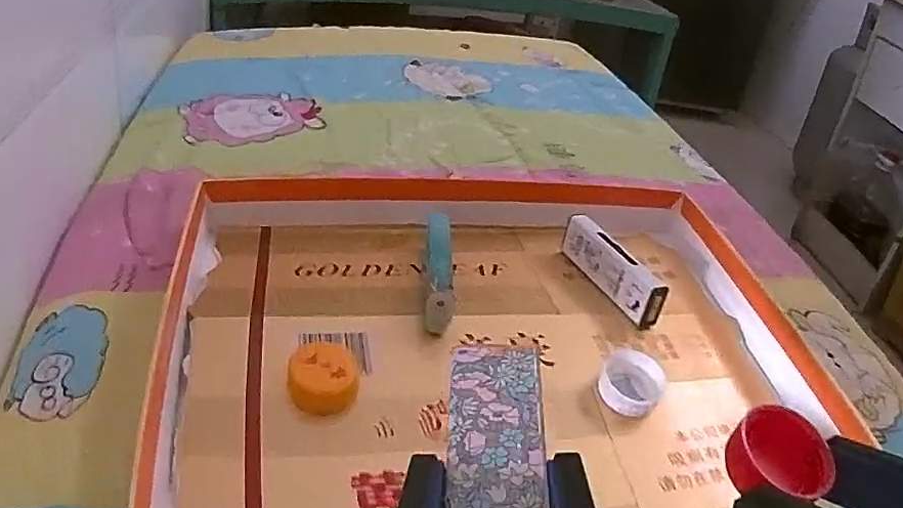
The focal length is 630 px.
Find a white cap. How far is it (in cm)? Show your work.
Location: (632, 381)
Endpoints: (599, 372), (663, 396)
Apparent span = sqrt((663 - 599)^2 + (396 - 372)^2) = 68 px
Real span: about 3.2 cm
Depth = focal length * real span / apparent span = 630 * 3.2 / 68 = 29.6 cm
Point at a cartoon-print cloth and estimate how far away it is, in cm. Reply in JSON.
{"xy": [404, 118], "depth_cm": 49.1}
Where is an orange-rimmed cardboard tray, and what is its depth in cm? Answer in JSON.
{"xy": [169, 312], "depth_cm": 23.9}
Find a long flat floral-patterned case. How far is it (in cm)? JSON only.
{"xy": [497, 446], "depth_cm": 12.0}
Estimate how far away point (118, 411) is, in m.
0.229
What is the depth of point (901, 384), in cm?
33.8
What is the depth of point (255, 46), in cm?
59.8
